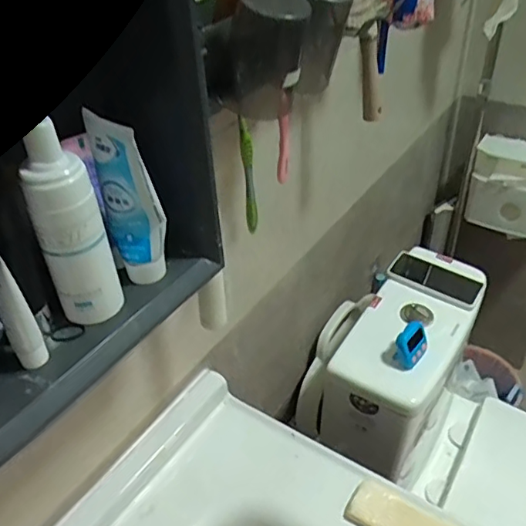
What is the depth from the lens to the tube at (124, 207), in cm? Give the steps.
Edges: (89, 109), (147, 285)
Actual size across the line of sight ≈ 14.5 cm
Size in the image = √((147 − 89)² + (285 − 109)²) = 185 px
Focal length ≈ 560 px
Depth = focal length × actual size ÷ size in the image = 560 × 14.5 ÷ 185 = 43.9 cm
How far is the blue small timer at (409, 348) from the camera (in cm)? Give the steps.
Edges: (424, 327), (396, 362)
Actual size across the line of sight ≈ 6.8 cm
Size in the image = √((424 − 396)² + (362 − 327)²) = 45 px
Depth = focal length × actual size ÷ size in the image = 560 × 6.8 ÷ 45 = 84.6 cm
